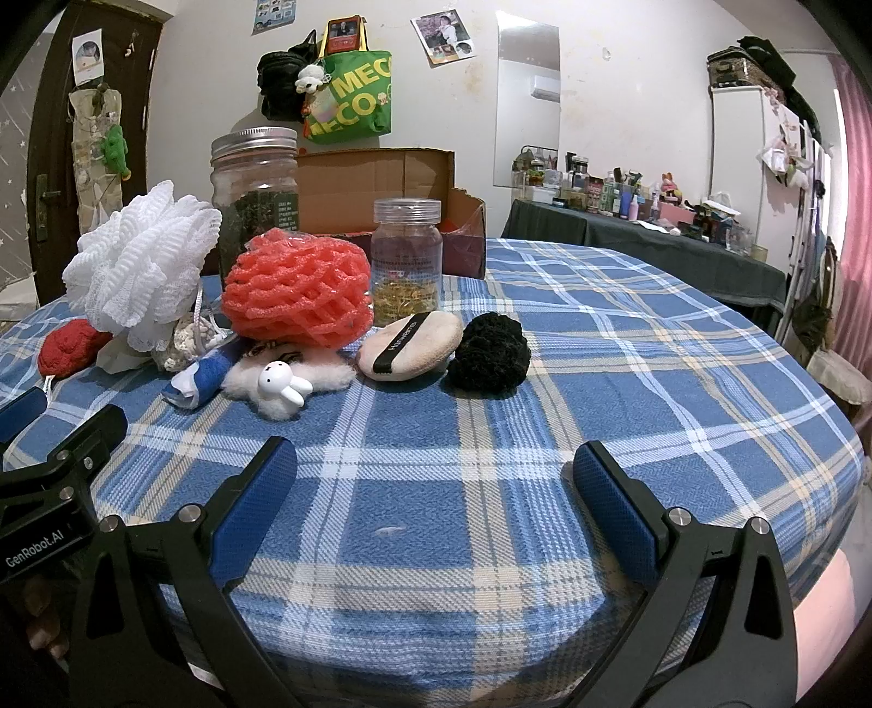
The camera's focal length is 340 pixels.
**When pixel columns are numbered from the right, which object has the smaller column index, the black woolly ball or the white fluffy rabbit toy?**
the black woolly ball

**If the black woolly ball were turned to face the white fluffy rabbit toy, would it be facing to the left or right in the photo?**
left

